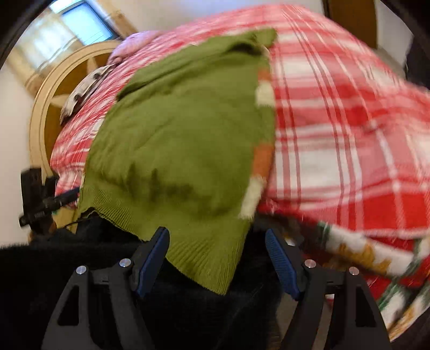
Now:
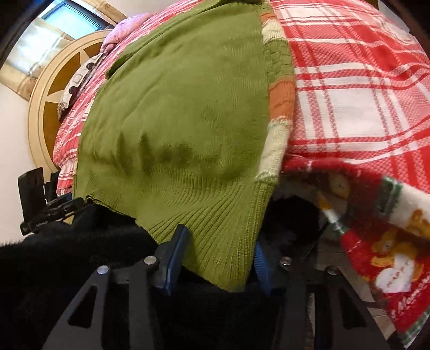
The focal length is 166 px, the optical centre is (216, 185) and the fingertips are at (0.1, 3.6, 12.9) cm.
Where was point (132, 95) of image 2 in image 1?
[143, 127]
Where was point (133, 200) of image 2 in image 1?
[136, 220]
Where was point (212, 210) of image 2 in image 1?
[206, 234]
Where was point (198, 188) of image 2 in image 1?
[195, 218]
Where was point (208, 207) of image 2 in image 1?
[202, 232]
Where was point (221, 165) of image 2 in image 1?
[214, 203]
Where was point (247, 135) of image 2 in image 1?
[234, 183]
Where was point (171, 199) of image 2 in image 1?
[172, 224]
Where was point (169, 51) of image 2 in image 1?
[178, 92]
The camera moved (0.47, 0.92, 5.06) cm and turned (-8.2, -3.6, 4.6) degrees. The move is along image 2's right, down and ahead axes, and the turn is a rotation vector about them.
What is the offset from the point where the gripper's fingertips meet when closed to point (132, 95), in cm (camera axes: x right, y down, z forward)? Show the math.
Same point in image 1: (143, 127)
Lens distortion: too large to triangulate
Depth by eye ≈ 19.0 cm
Right of the camera ≈ -12.1 cm
Down from the camera ≈ -12.9 cm
Offset = (right, down, depth) - fingertips = (-12.1, -12.9, 19.0) - (0.1, 3.6, 12.9) = (-12.2, -16.5, 6.1) cm
Between the fingers? no
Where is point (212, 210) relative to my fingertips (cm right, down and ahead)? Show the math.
Same point in image 1: (206, 234)
Lens distortion: small
Without the rotation = (206, 234) rotated by (8.2, 3.6, -4.6) degrees = (219, 209)
Shift in x = 219 - 212 = 7 px, too small to triangulate
Depth by eye ≈ 11.3 cm
Right of the camera = (x - centre x) * depth / focal length = (212 - 216) * 11.3 / 166 = -0.3 cm
Down from the camera = (y - centre y) * depth / focal length = (210 - 185) * 11.3 / 166 = 1.7 cm
Offset = (right, down, depth) - fingertips = (-0.3, 1.7, 11.3) - (0.1, 3.6, 12.9) = (-0.4, -1.9, -1.6) cm
Between the fingers? no
